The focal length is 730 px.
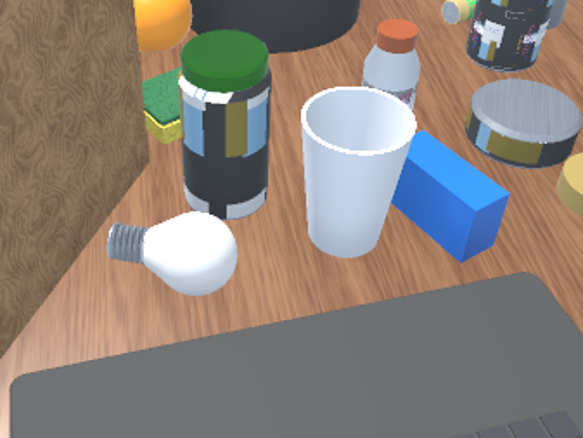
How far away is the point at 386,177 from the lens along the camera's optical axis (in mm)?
472

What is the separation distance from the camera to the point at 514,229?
559 millimetres

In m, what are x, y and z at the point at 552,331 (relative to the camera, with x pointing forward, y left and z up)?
(0.480, -0.159, -0.067)

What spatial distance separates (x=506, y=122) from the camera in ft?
1.947

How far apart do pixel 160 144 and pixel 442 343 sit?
0.281 m

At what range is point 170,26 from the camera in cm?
66.7

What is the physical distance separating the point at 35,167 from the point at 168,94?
8.24 inches

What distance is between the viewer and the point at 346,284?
0.512 metres

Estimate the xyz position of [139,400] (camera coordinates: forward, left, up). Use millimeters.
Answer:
(425, 88, -104)

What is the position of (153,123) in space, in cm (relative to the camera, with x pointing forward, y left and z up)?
(60.2, 11.7, 8.0)

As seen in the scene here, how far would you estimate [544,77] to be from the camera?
2.313 feet

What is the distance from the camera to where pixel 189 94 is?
0.470m

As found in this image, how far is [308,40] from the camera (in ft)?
2.351

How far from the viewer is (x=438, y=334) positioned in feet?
1.550
